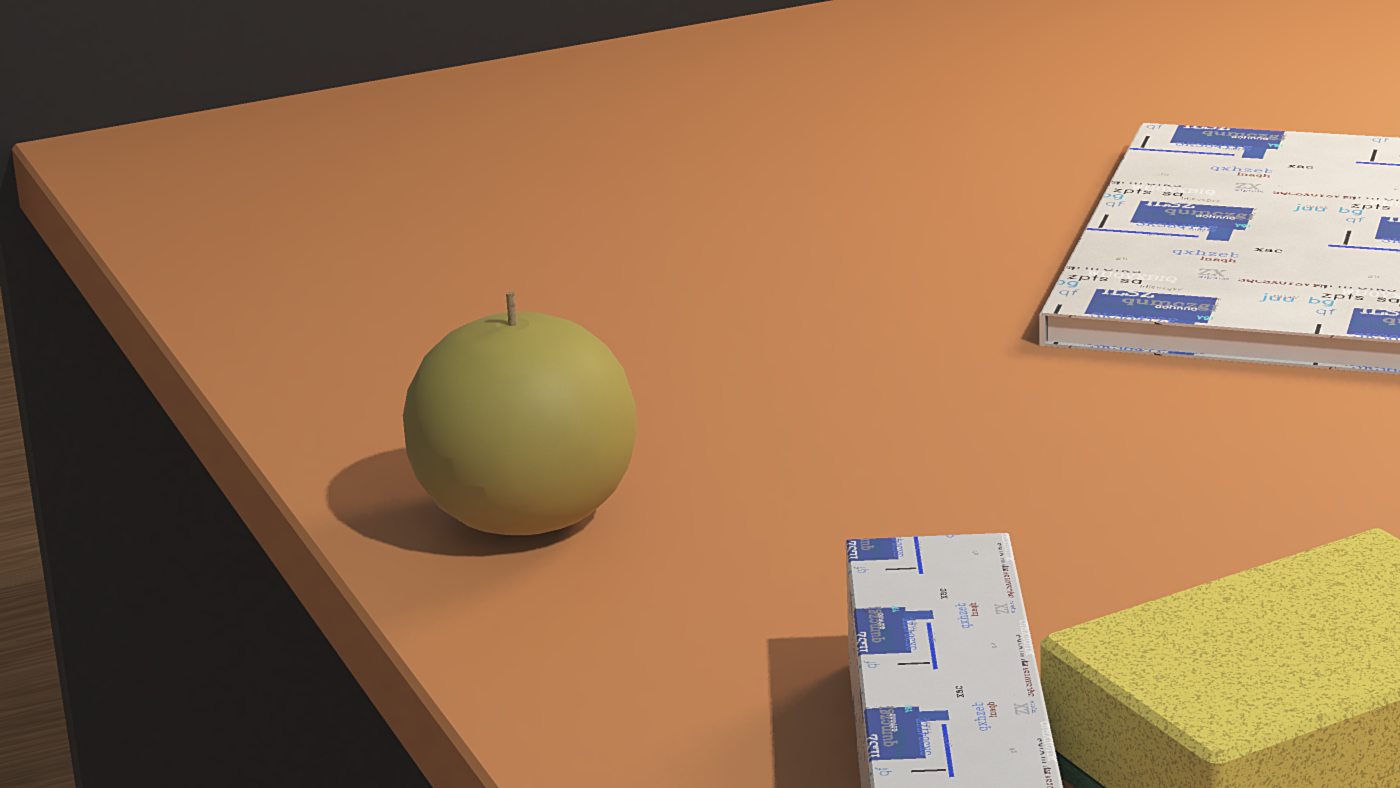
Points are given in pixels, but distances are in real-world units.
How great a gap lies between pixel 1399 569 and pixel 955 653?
12.5 centimetres

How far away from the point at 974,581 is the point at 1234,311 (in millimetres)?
262

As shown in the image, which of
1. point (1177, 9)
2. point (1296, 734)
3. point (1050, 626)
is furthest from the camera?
point (1177, 9)

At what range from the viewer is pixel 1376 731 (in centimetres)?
73.7

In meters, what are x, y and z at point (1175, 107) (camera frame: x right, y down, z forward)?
(0.197, -0.118, 1.252)

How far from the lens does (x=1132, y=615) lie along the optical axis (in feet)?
2.553

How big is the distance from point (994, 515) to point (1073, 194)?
0.277 m

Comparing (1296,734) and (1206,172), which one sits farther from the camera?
(1206,172)

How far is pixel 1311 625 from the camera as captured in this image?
76.9 centimetres

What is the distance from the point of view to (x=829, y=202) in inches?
46.00

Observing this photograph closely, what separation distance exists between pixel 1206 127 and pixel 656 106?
0.237m

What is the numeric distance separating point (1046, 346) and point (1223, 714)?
316 mm

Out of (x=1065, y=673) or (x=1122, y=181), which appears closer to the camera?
(x=1065, y=673)

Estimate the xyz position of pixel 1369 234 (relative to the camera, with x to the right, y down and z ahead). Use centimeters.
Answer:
(23.9, -5.7, 108.0)

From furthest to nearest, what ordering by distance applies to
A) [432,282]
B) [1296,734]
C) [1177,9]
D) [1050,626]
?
[1177,9]
[432,282]
[1050,626]
[1296,734]

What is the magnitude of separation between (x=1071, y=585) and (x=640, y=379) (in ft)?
0.671

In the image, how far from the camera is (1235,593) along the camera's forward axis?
78.6 centimetres

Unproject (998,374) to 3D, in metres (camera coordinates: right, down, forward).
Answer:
(0.100, -0.007, 1.013)

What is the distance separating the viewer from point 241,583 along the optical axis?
1395 millimetres

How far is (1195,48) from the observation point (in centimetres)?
132.2

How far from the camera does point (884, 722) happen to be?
28.80 inches

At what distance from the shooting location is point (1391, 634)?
763 mm
